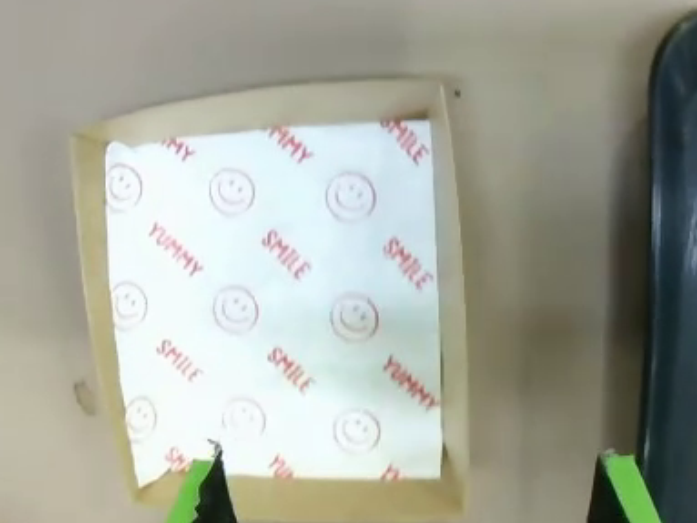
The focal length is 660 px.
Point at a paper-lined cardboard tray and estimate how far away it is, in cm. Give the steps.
Pixel: (270, 230)
Opposite edges: (260, 89), (287, 520)
Apparent size = √((287 - 260)² + (520 - 89)²) = 432 px
Actual size ≈ 16.3 cm
Depth = focal length · actual size / apparent size = 660 · 16.3 / 432 = 24.9 cm
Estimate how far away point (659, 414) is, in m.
0.226
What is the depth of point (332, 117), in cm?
22.8
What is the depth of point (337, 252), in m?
0.238
